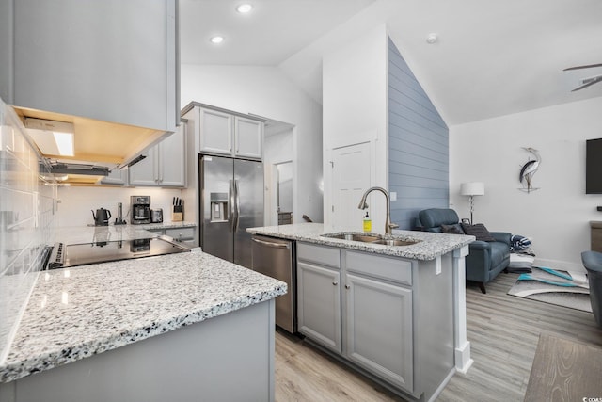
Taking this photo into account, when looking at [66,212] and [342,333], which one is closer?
[342,333]

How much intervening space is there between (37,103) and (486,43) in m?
4.69

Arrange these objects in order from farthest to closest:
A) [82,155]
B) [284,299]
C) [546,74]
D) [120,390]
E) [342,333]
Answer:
[546,74] > [284,299] > [342,333] > [82,155] > [120,390]

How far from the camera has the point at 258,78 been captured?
15.5 ft

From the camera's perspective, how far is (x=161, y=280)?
2.96ft

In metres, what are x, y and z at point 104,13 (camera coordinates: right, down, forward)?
(-0.50, -0.48, 0.69)

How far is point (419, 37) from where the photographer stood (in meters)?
3.68

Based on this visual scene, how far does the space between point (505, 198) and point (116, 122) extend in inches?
240

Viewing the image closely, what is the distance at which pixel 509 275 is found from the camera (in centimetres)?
420

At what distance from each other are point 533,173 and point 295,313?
197 inches

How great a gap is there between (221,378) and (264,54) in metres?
4.59

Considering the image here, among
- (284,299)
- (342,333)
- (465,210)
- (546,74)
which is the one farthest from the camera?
(465,210)

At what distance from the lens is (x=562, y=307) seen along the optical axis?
2943mm

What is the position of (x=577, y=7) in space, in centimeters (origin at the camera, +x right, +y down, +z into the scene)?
(307, -215, 296)

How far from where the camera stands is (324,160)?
4.36 m

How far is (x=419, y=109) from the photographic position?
4426mm

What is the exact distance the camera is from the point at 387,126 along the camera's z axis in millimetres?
3547

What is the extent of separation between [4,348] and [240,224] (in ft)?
11.3

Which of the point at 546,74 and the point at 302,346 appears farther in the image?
the point at 546,74

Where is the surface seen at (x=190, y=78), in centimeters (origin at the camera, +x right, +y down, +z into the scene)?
(-165, -183, 398)

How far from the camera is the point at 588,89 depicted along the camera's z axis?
406 centimetres

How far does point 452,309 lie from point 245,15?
3.67 meters
